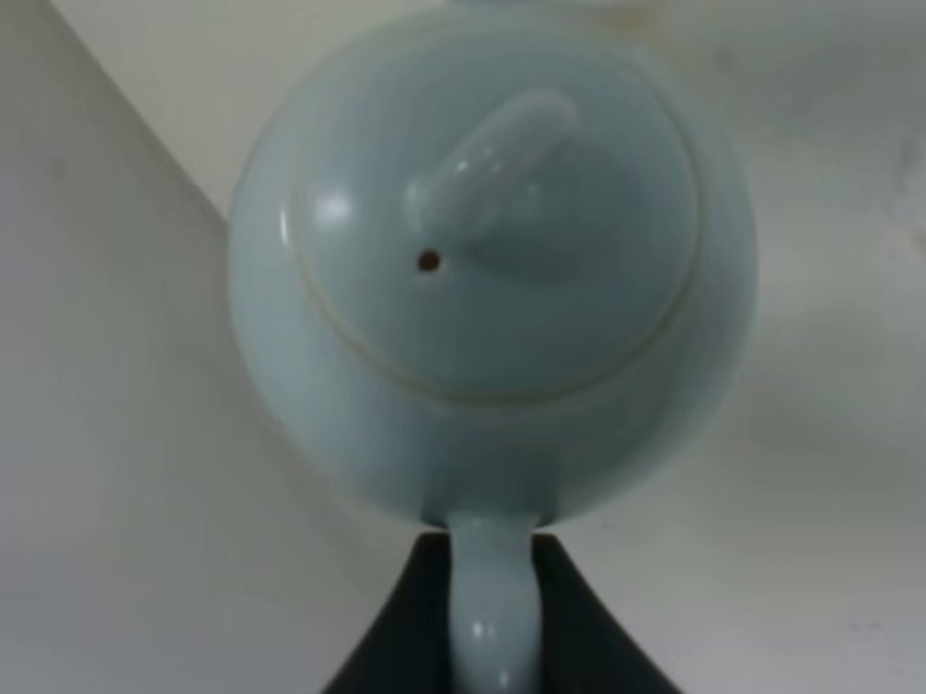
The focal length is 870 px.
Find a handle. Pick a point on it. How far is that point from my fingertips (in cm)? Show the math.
Where the fingertips would meet: at (495, 566), depth ≈ 12.4 cm
Handle: at (512, 664), depth ≈ 9.0 cm
Forward = object depth − fingertip depth = 9.0 − 12.4 = -3.4 cm
Right of the fingertips ≈ 0.1 cm
Down from the fingertips ≈ 0.2 cm
Straight-line distance = √(forward² + right² + down²) = √((-3.4)² + 0.1² + 0.2²) = 3.4 cm
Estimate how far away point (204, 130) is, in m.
0.29
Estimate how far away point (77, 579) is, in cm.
31.6
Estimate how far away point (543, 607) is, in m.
0.10
